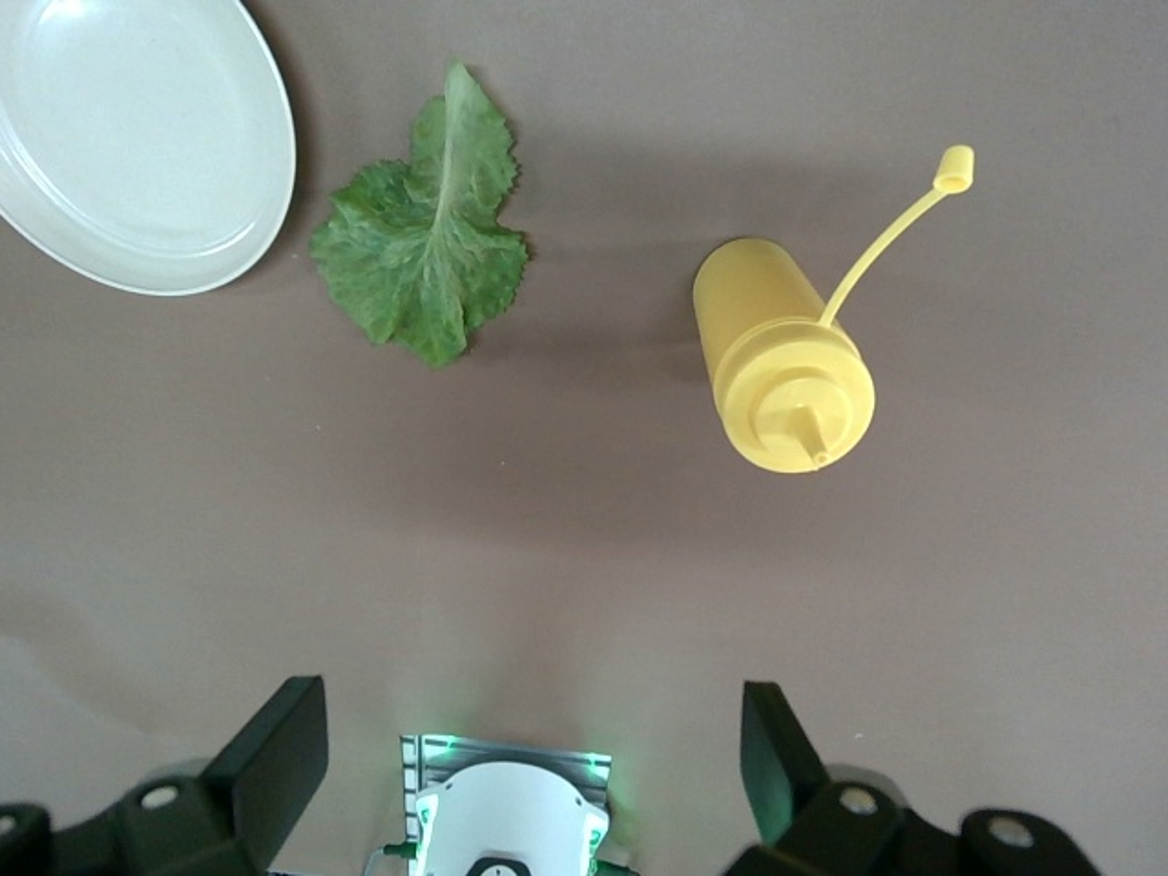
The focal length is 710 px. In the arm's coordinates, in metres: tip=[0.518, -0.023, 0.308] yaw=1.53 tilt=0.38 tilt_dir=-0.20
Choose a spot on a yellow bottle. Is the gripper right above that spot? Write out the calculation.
Yellow bottle: pixel (785, 375)
Spot straight below the gripper: (595, 301)
Gap right in the image: about 0.082 m
Gap up in the image: about 0.021 m (measured parallel to the ground, though from here the point appears below the landing spot)
Image right, in the arm's axes = (cos(yaw), sin(yaw)) = (cos(1.53), sin(1.53)) = (0.041, 0.999)
Image up, in the arm's axes = (-sin(yaw), cos(yaw)) = (-0.999, 0.041)
Move = gap right * image right + gap up * image up = 0.082 * (0.041, 0.999) + 0.021 * (-0.999, 0.041) = (-0.018, 0.083) m
Target = tip + move = (0.518, -0.023) + (-0.018, 0.083) = (0.500, 0.060) m
Distance to move = sqrt((-0.018)^2 + 0.083^2) = 0.085 m
Lined up (within 0.02 m)? 0.085 >= 0.02, so no
